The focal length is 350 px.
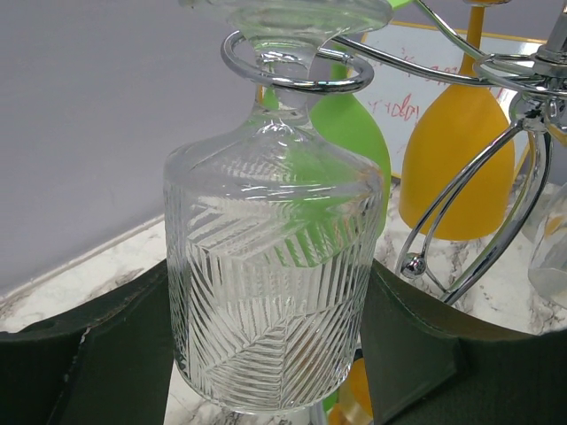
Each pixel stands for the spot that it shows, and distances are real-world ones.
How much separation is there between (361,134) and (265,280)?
0.141 metres

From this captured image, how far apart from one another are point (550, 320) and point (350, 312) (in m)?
0.456

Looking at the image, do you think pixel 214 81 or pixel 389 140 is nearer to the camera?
pixel 214 81

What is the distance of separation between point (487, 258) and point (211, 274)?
0.181m

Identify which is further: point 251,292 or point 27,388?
point 251,292

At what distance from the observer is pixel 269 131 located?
9.3 cm

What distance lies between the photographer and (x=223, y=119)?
59.2 cm

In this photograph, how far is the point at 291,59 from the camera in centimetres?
8.7

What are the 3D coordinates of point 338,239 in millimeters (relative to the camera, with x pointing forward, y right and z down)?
(87, 13, 6)

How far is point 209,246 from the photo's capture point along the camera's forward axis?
8.5cm

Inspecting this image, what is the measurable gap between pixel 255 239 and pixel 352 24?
5.6 centimetres

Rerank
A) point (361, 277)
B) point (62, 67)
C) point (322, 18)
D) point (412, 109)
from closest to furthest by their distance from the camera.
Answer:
point (322, 18) < point (361, 277) < point (62, 67) < point (412, 109)

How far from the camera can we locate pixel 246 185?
8.2cm

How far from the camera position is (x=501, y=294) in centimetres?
45.5

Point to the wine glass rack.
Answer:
(297, 87)

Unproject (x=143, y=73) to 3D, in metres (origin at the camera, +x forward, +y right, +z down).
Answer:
(0.454, -0.188, -0.188)

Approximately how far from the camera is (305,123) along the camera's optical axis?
0.312ft

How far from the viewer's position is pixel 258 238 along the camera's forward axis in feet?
0.270
